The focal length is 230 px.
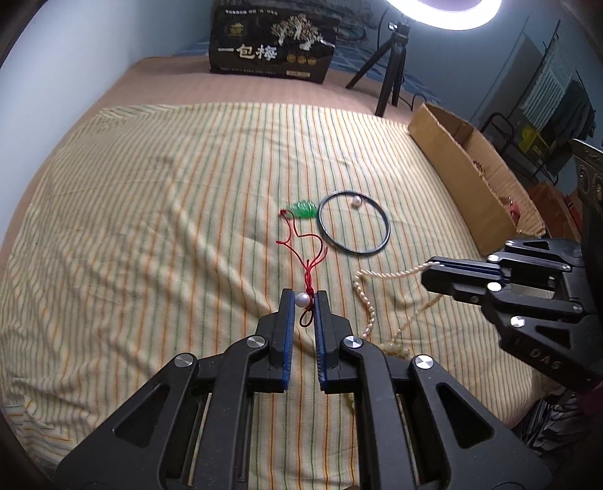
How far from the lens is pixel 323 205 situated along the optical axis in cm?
21.0

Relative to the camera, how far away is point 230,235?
175 millimetres

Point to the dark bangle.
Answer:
[353, 229]

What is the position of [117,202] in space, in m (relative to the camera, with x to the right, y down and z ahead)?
(-0.170, -0.033, 0.162)

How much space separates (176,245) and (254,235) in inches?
2.45

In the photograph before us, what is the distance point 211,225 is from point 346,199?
0.416 ft

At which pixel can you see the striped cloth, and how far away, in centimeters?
(151,226), 16.0 centimeters

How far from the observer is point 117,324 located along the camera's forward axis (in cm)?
11.6

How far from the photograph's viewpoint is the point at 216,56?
1.034 ft

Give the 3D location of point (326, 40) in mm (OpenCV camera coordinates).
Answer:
(46, -375, 321)

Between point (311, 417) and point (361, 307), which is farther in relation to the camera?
point (361, 307)

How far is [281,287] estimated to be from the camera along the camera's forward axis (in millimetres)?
162

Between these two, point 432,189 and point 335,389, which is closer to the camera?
point 335,389

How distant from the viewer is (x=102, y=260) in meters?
0.134

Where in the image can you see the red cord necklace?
(307, 256)

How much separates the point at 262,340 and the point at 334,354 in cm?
2.7

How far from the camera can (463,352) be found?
0.157 meters

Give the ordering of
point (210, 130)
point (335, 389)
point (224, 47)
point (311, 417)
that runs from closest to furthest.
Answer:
point (335, 389) < point (311, 417) < point (210, 130) < point (224, 47)

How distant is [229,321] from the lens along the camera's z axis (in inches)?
5.60

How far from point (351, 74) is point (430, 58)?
1.476 meters
